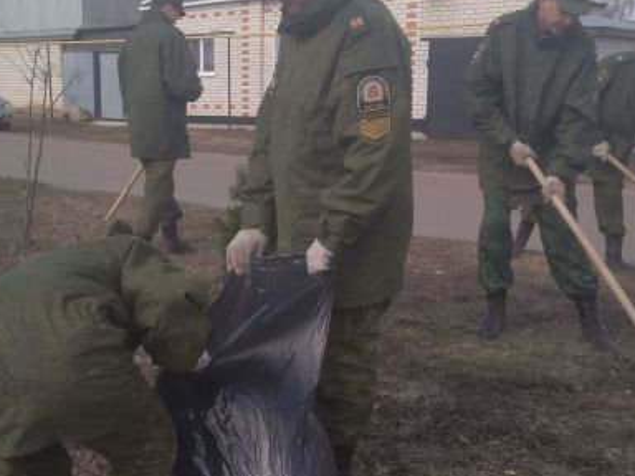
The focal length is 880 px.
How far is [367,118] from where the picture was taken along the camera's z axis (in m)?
2.58

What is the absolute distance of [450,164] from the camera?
45.3ft

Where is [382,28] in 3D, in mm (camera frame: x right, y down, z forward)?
(186, -610, 2661)

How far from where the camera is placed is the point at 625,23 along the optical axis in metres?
20.1

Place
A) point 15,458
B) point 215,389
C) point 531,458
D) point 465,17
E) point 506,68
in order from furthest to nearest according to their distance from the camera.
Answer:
point 465,17
point 506,68
point 531,458
point 215,389
point 15,458

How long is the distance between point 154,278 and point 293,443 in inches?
25.2

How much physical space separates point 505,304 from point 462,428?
61.0 inches

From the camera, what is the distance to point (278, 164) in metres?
2.89

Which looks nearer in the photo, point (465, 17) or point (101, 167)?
point (101, 167)

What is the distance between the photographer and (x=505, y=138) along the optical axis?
4620 millimetres

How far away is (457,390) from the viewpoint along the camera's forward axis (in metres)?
3.99

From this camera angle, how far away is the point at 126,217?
8.23 metres

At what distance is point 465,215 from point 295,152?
21.1 feet

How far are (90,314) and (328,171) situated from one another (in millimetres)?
1095

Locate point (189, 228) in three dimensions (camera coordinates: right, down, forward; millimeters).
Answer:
(-1162, -83, 7923)

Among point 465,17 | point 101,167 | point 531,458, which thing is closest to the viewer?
point 531,458

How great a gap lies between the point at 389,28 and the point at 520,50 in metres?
2.13

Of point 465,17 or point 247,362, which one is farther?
point 465,17

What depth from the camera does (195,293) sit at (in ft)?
6.81

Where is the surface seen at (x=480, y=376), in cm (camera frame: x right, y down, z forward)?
(76, 65, 420)

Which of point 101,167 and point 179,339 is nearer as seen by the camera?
point 179,339

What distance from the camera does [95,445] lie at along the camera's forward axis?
6.83 feet

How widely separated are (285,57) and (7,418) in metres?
1.52
